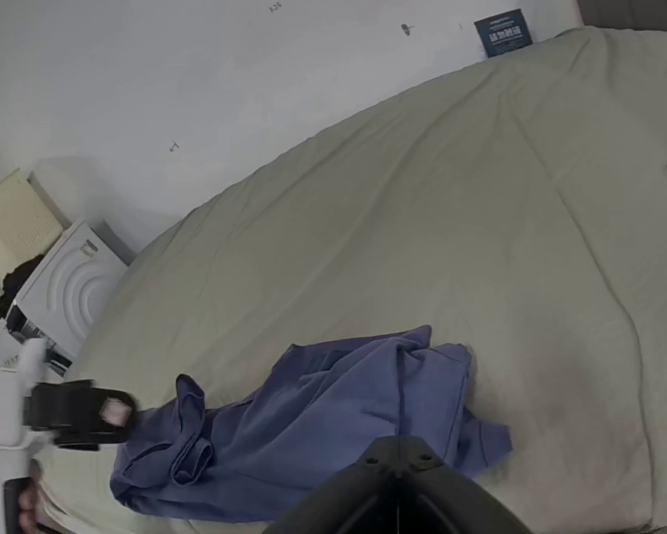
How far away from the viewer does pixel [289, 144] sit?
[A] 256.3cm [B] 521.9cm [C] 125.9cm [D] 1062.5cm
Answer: [C]
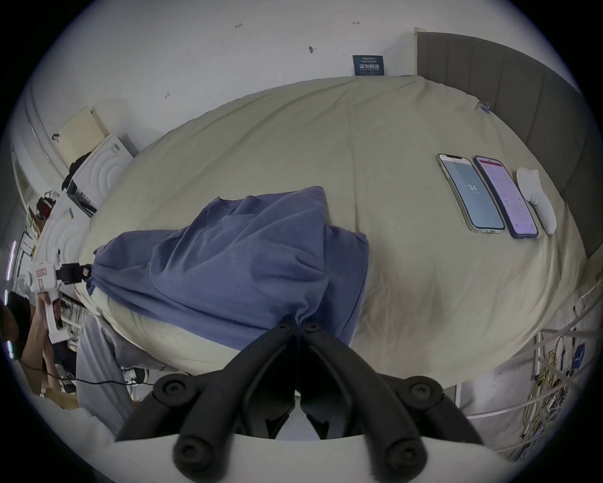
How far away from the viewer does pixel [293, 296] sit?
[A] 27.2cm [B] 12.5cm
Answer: [B]
